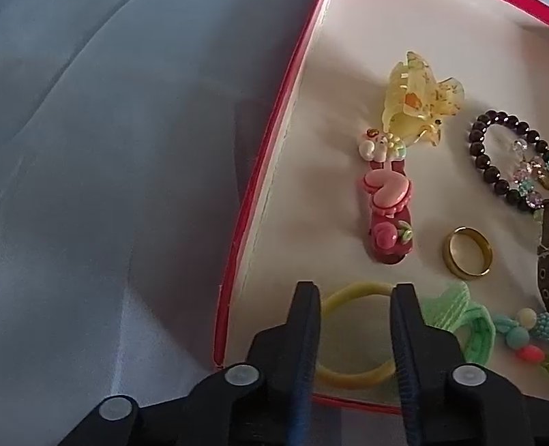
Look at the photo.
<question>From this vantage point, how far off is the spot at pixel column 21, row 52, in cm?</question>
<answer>Roughly 16.4cm from the viewpoint.</answer>
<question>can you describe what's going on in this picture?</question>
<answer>a shallow white box with a red rim is sitting on a grey-blue surface, holding small accessories like a pink hair clip with a heart, a yellow claw clip, a gold ring and a dark beaded bracelet. there's also a yellow band and a green hair tie near the bottom. two black gripper fingers reach in from the bottom of the view.</answer>
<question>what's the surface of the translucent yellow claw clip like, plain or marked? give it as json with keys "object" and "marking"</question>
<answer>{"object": "yellow claw clip", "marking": "orange-brown specks"}</answer>
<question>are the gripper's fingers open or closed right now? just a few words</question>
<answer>open, fingers apart</answer>
